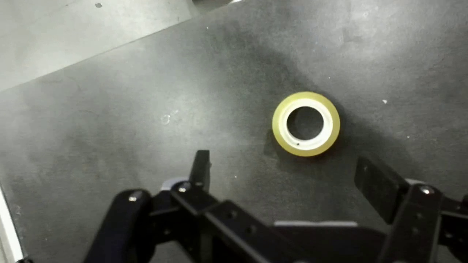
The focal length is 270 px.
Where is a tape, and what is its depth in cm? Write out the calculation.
Pixel: (311, 147)
Opposite edges: (272, 124), (339, 124)
Size in pixels = 339 - 272 = 67 px
Physical size ≈ 4.6 cm
Distance = focal length · physical size / size in pixels = 270 · 4.6 / 67 = 18.5 cm
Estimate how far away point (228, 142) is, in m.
0.218
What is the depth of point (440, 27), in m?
0.172
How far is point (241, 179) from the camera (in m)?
0.218
